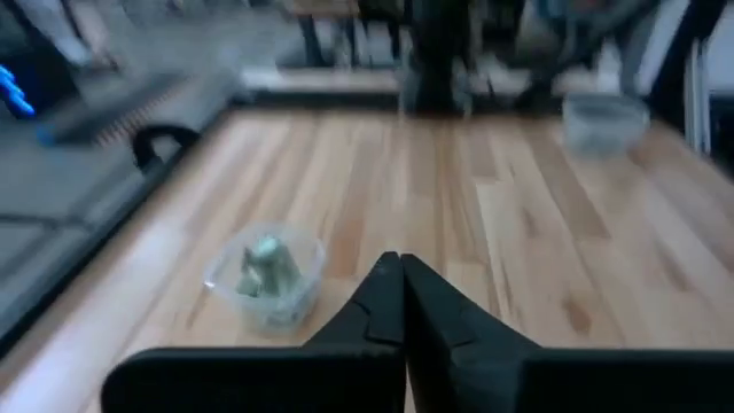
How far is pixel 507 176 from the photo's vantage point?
1.599 feet

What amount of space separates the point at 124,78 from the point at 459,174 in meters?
3.840

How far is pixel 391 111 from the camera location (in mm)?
652

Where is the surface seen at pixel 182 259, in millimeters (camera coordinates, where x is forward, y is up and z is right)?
(384, -52, -194)

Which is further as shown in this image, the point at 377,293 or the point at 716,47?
the point at 716,47

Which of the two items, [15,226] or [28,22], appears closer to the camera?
[15,226]

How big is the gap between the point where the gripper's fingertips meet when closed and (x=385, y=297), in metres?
0.034

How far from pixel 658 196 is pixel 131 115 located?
3208 millimetres

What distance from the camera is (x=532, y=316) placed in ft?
1.049

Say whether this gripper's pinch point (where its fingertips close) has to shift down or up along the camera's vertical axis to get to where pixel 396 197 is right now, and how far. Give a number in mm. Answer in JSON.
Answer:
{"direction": "up", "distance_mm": 34}

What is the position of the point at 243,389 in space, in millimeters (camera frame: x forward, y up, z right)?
(36, -17, -12)

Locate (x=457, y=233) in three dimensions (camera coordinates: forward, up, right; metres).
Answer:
(0.404, -0.025, 0.095)

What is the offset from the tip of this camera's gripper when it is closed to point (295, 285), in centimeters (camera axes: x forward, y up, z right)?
(18.8, -4.1, -7.0)

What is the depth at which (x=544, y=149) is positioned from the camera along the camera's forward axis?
1.763 feet

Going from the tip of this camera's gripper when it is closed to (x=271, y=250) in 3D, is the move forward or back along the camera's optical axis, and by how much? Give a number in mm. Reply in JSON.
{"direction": "forward", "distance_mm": 189}

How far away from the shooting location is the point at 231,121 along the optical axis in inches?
25.44

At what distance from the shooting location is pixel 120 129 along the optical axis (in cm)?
258.1

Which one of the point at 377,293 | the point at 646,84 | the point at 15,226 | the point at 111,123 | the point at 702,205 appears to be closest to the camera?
the point at 377,293

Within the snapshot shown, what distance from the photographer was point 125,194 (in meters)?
0.457

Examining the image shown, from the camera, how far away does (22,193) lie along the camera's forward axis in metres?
2.012

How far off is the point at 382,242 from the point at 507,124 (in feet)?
1.125

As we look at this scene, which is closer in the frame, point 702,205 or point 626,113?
point 702,205

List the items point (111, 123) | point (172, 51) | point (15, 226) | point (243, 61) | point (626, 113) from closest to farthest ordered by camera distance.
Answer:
point (626, 113), point (15, 226), point (111, 123), point (243, 61), point (172, 51)

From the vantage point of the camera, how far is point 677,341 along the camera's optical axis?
0.296m

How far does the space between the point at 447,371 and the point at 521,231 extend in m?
0.378

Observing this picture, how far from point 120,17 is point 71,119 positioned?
2209 millimetres

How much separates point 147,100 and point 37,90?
0.738m
